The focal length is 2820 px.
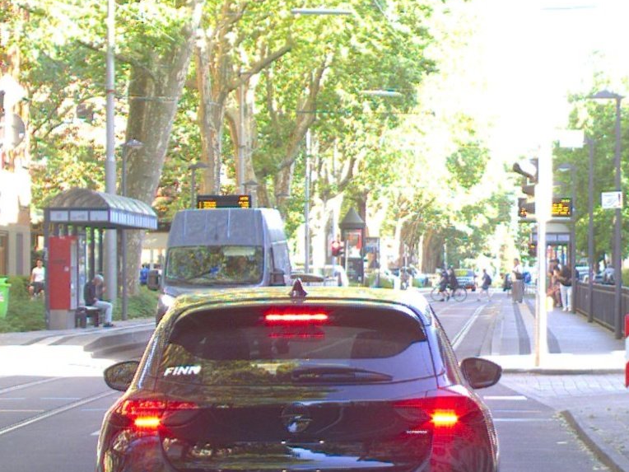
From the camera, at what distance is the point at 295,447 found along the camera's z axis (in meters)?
11.2

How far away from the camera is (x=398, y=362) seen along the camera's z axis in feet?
37.1

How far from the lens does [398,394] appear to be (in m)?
11.2

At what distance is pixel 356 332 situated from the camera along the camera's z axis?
11559 millimetres

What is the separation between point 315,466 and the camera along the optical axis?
11107mm

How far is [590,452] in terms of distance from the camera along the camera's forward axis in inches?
932

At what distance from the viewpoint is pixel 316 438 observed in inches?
438

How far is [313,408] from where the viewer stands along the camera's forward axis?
437 inches

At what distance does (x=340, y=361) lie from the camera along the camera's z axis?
11.4m
